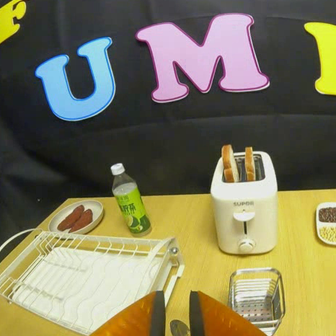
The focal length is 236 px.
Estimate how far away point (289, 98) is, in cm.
57.7
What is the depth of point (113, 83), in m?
0.63
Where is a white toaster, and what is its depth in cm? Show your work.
Position in the image: (244, 204)
Opposite edges: (213, 203), (277, 202)
Apparent span = √((277 − 213)² + (203 − 202)²) = 64 px
Actual span ≈ 11.3 cm
Distance = focal length × actual span ÷ apparent span = 236 × 11.3 ÷ 64 = 41.7 cm
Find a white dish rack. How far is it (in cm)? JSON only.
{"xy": [84, 278], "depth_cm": 46.6}
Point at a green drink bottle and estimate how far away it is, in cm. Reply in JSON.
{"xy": [130, 200], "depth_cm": 52.7}
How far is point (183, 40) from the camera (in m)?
0.52
